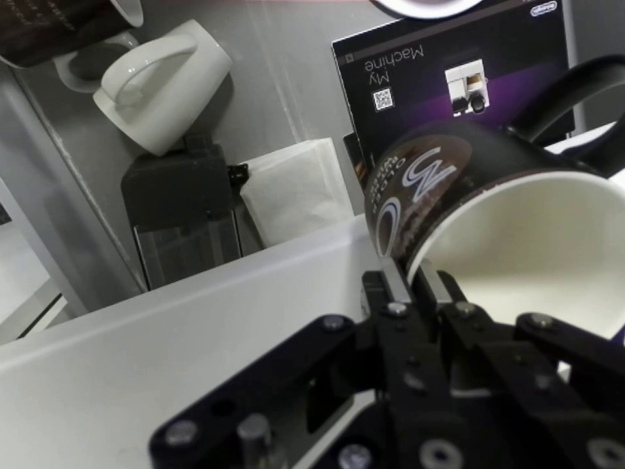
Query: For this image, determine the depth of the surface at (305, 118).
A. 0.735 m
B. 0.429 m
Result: B
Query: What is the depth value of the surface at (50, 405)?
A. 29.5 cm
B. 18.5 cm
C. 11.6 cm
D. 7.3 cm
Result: A
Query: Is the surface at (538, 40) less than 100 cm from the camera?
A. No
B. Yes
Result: B
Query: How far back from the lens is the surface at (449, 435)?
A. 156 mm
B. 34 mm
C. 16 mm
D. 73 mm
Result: D
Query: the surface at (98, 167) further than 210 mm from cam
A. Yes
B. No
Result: A
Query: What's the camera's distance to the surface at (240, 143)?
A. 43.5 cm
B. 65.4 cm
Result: A
